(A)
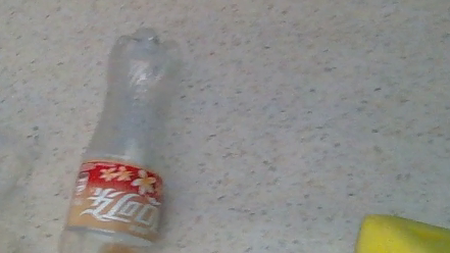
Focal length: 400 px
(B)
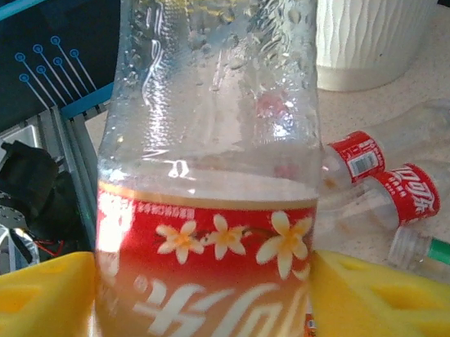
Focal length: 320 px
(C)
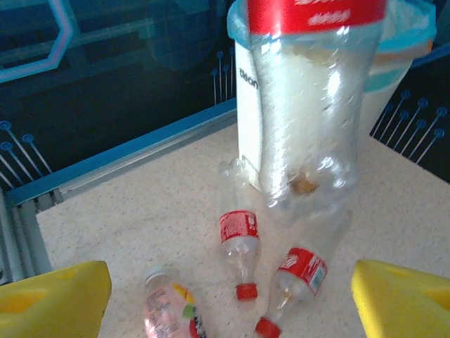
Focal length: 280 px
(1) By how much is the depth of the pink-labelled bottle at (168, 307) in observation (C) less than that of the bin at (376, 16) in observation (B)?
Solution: 7.1 centimetres
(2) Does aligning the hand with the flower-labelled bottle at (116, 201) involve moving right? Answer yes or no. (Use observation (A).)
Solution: no
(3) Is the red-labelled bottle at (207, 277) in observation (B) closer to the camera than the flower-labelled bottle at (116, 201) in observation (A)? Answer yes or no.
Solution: yes
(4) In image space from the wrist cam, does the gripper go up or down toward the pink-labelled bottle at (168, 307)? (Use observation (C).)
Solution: down
